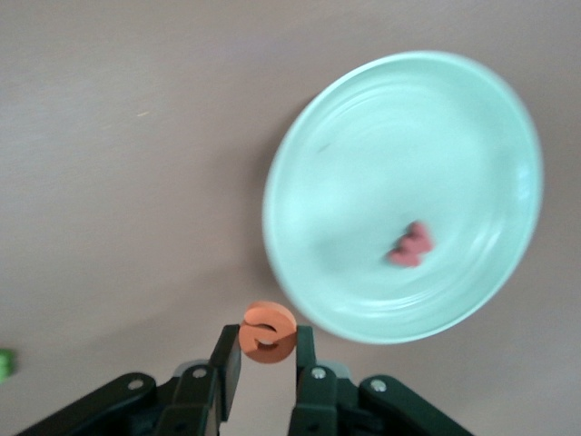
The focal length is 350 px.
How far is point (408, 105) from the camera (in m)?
0.238
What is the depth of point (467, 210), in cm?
26.7
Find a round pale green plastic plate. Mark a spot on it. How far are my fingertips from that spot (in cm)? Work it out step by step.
Where the fingertips would meet: pixel (269, 347), depth ≈ 16.4 cm
Round pale green plastic plate: pixel (420, 135), depth ≈ 24.6 cm
Forward = object depth - fingertip depth = 24.6 - 16.4 = 8.2 cm
Right of the fingertips ≈ 10.1 cm
Down from the fingertips ≈ -11.9 cm
Distance = √(forward² + right² + down²) = √(8.2² + 10.1² + (-11.9)²) = 17.6 cm
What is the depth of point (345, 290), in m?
0.263
